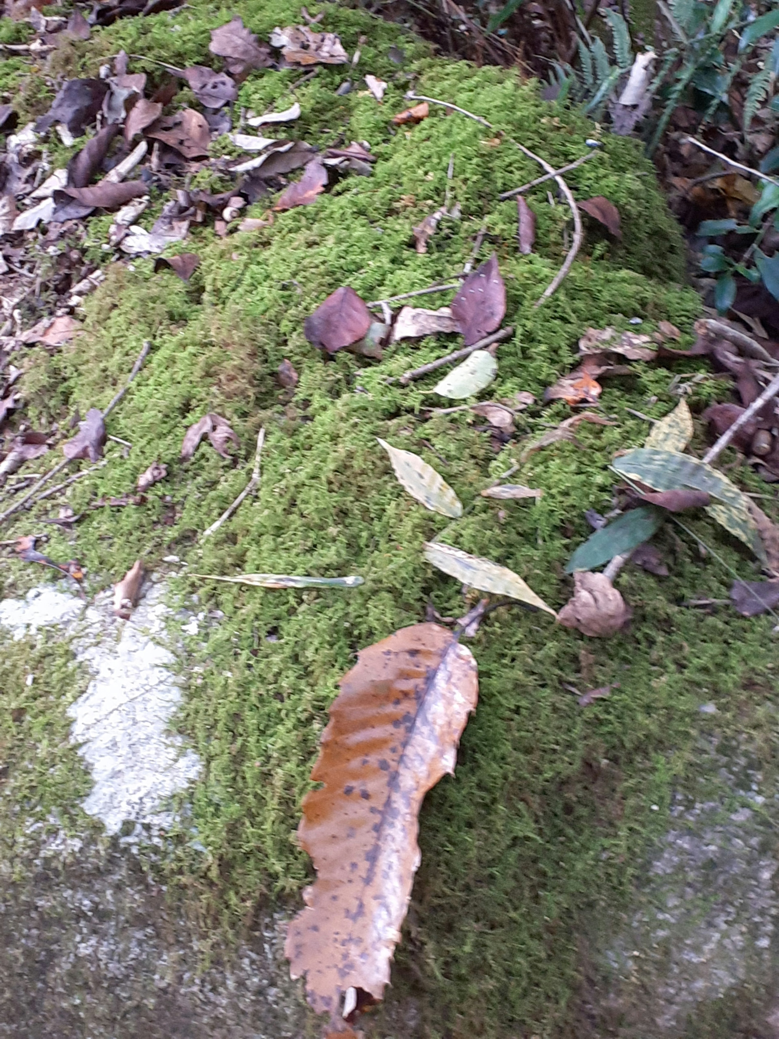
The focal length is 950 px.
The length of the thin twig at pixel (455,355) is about 6.9 centimetres.
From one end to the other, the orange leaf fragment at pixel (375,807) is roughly 16.1 centimetres.
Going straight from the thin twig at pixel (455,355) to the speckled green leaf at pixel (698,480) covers 14.0 centimetres.
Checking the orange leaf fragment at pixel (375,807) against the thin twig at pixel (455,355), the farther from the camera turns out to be the thin twig.
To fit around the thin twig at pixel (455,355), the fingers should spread 0.4 centimetres.
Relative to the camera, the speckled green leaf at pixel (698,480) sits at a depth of 44.4 centimetres.
